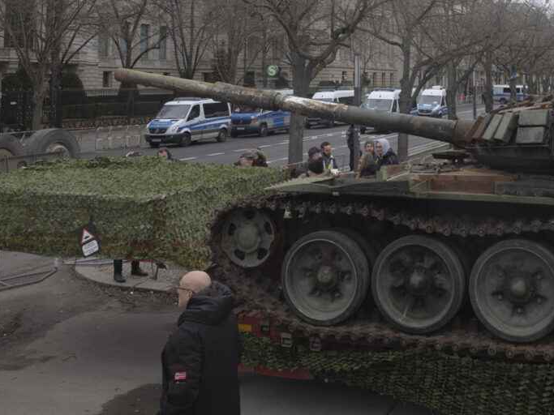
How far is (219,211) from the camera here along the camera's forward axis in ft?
24.6

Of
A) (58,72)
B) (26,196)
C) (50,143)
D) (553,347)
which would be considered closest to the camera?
(553,347)

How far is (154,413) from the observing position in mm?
7007

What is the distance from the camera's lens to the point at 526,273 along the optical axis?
6.65 m

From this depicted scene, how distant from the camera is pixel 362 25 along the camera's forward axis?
27.0 m

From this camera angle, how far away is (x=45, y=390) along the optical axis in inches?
296

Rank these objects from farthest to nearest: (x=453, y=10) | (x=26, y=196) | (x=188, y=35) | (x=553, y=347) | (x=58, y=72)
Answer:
1. (x=188, y=35)
2. (x=58, y=72)
3. (x=453, y=10)
4. (x=26, y=196)
5. (x=553, y=347)

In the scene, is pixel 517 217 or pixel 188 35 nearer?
pixel 517 217

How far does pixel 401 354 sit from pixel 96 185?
11.9 ft

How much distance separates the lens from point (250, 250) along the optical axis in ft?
25.0

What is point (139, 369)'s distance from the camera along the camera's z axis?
26.7 feet

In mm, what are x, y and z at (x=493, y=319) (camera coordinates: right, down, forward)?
(1714, 889, 6655)

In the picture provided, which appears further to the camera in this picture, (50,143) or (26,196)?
(50,143)

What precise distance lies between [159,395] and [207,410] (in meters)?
3.00

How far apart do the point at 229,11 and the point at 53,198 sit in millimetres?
26615

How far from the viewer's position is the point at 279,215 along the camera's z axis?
303 inches

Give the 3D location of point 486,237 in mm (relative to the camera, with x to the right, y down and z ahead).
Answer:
(1728, 245, 6944)

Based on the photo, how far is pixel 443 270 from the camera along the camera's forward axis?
6.91 meters

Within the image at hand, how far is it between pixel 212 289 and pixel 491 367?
8.62ft

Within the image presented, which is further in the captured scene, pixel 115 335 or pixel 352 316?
pixel 115 335

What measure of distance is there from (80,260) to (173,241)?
17.0ft

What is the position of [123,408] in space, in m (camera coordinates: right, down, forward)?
(-1.30, 1.71, 7.13)

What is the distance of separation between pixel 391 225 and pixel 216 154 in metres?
24.8
